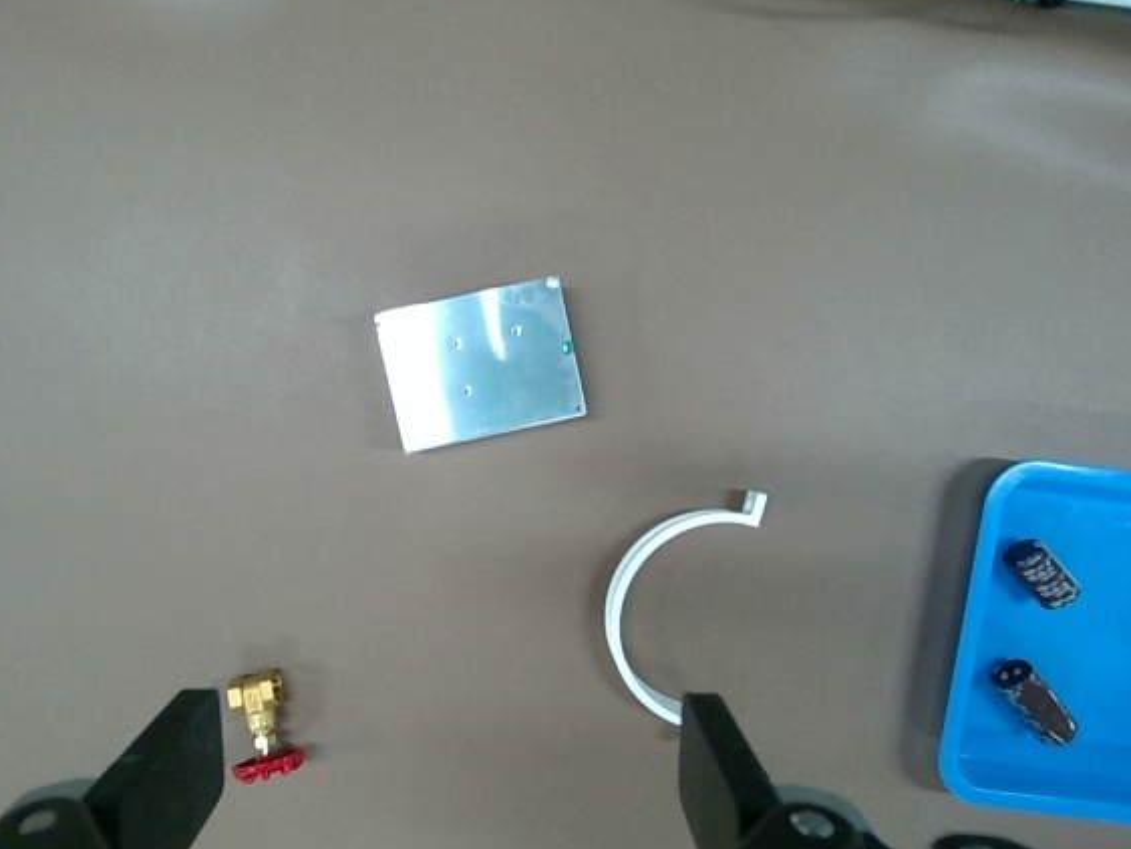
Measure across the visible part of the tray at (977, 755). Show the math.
Real span ≈ 26.5 cm
Opposite edges: (1037, 461), (1037, 811)
Apparent span = 811 − 461 = 350 px
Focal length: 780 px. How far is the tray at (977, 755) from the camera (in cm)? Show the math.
Distance from the camera = focal length × real span / apparent span = 780 × 26.5 / 350 = 59.1 cm
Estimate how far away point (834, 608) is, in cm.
59.9
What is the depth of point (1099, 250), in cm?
58.3
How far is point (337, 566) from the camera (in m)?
0.589
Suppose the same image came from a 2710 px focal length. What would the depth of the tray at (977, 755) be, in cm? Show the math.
Distance from the camera = focal length × real span / apparent span = 2710 × 26.5 / 350 = 205.2 cm
